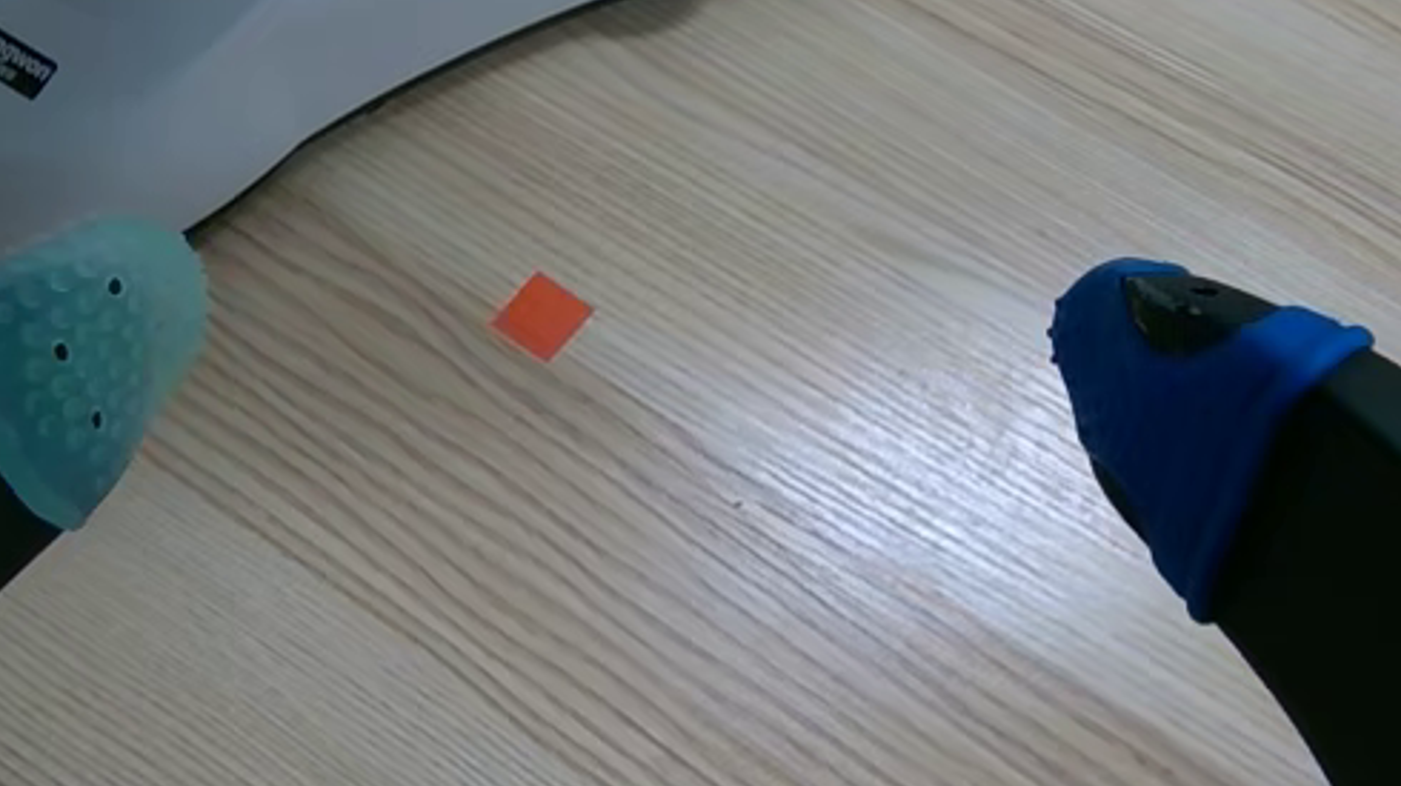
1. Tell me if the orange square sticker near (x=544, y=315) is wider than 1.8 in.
Nope
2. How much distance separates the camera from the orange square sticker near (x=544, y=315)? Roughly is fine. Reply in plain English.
12 in from the camera.
